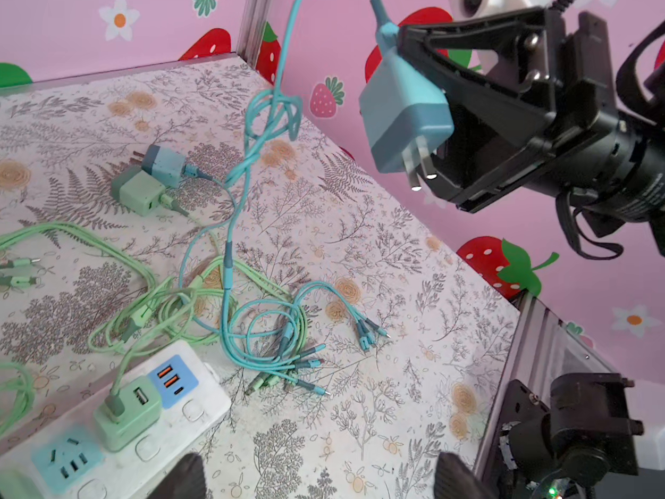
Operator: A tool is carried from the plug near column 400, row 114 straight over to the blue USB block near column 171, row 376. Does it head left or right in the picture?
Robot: Left
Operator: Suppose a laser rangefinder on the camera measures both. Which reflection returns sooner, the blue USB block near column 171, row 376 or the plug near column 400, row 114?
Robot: The plug
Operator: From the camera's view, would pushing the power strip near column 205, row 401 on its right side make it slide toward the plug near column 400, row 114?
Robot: No
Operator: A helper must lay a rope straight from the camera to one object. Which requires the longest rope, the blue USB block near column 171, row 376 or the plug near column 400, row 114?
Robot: The blue USB block
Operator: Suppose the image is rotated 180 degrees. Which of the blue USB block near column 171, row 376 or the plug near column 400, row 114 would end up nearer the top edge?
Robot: The blue USB block
